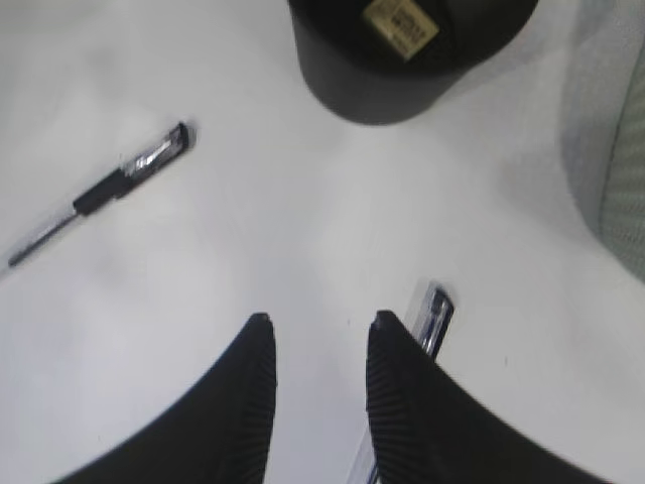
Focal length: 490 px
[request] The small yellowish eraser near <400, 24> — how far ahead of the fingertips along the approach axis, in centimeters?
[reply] Approx. 15 cm.
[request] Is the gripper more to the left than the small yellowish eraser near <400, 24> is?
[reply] Yes.
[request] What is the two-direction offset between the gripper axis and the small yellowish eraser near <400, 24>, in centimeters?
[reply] Right: 4 cm and up: 6 cm.
